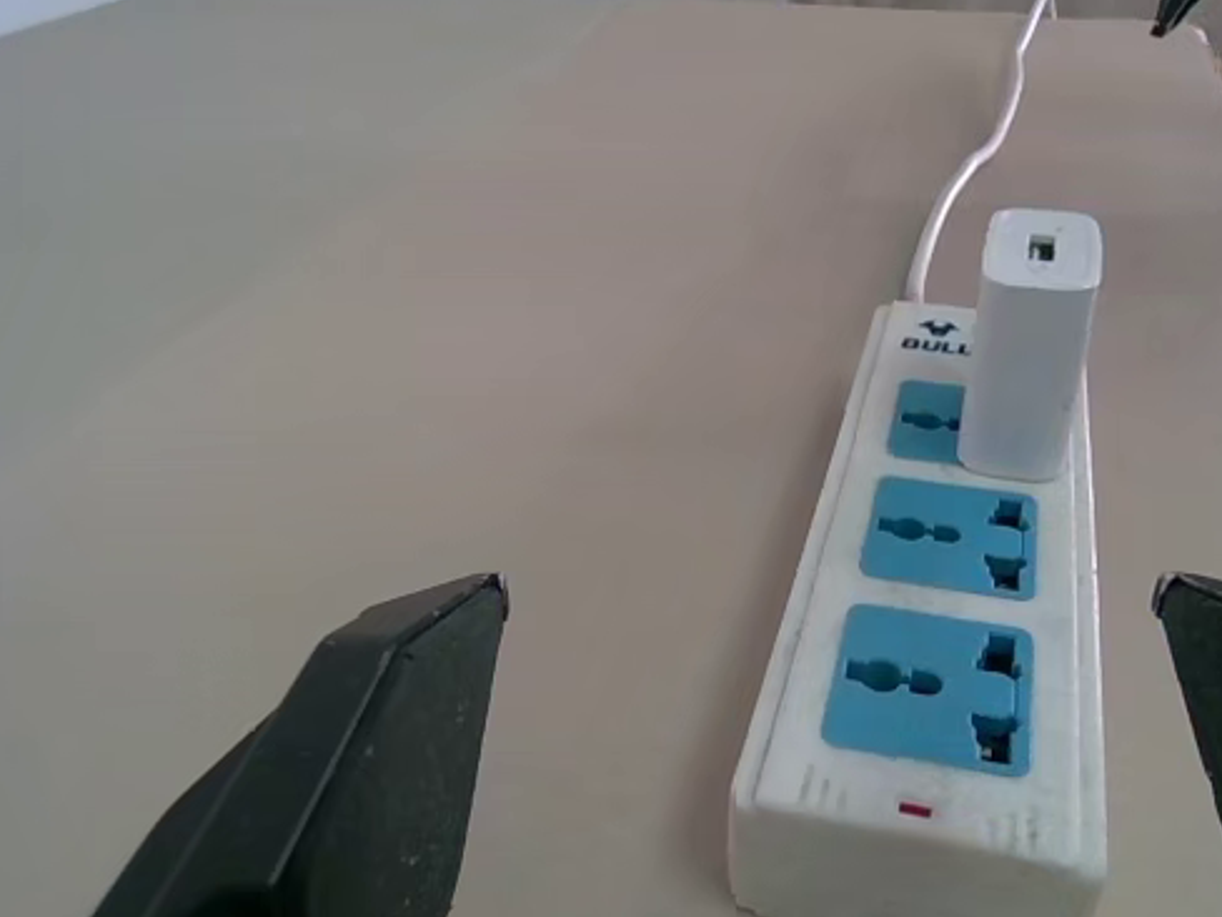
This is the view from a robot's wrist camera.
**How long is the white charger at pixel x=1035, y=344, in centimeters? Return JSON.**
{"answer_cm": 5.6}

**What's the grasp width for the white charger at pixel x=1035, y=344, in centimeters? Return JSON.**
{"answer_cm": 2.2}

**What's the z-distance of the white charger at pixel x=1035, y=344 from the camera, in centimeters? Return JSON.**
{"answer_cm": 19.6}

